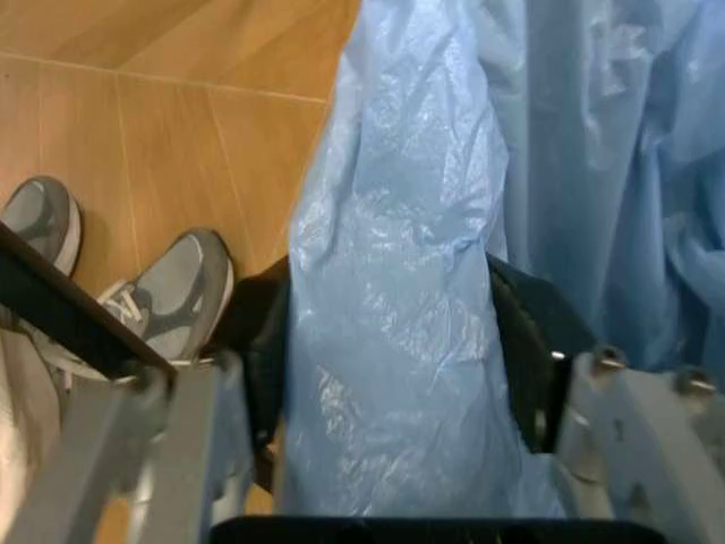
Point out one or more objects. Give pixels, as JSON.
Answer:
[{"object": "trash bin", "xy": [544, 147]}]

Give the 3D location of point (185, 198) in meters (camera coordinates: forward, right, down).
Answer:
(0.465, -0.223, -0.071)

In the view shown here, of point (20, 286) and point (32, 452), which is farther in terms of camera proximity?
point (32, 452)

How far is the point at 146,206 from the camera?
478 mm

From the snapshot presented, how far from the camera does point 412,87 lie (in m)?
0.12

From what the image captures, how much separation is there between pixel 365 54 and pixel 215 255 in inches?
11.45

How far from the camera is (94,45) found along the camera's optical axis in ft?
2.08

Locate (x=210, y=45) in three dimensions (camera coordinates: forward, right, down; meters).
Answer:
(0.554, -0.229, -0.260)

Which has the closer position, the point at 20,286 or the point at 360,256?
the point at 360,256

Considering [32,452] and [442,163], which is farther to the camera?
[32,452]

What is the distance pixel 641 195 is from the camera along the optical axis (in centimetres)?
15.0

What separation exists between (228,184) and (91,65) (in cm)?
37.9

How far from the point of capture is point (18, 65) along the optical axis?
0.67 metres

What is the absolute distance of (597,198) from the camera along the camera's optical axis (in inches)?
5.96

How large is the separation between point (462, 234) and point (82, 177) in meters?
0.61

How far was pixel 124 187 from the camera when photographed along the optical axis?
500 mm

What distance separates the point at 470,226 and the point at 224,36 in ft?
1.85

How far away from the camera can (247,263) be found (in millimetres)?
412
